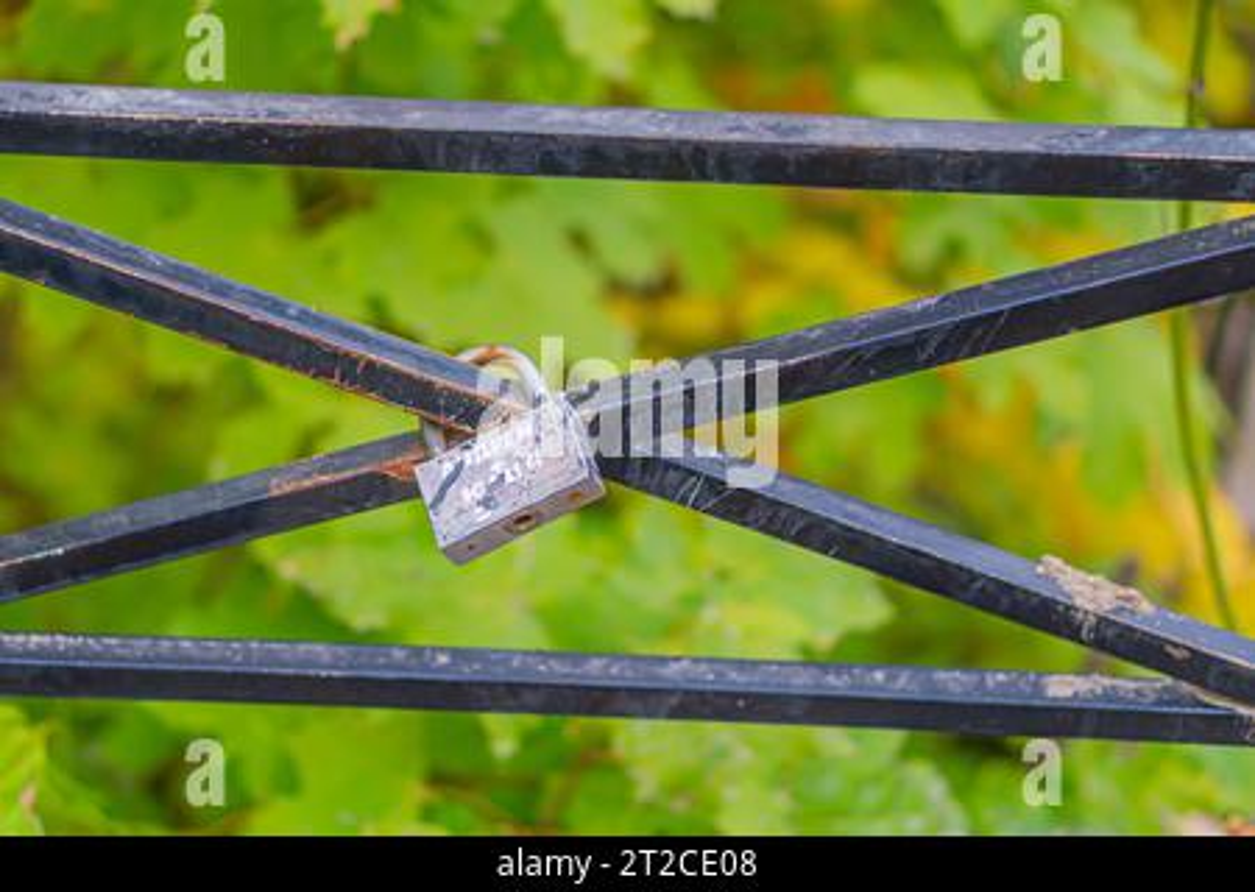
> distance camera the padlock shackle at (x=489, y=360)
approx. 30.1 in
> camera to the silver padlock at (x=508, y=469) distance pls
approx. 27.5 in
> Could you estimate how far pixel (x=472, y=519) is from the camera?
approx. 27.4 in
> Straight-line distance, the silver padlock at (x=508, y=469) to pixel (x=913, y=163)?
approx. 5.7 in
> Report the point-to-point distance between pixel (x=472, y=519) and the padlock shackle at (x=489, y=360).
approx. 3.2 in
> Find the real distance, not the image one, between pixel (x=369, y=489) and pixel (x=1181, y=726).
approx. 10.2 in
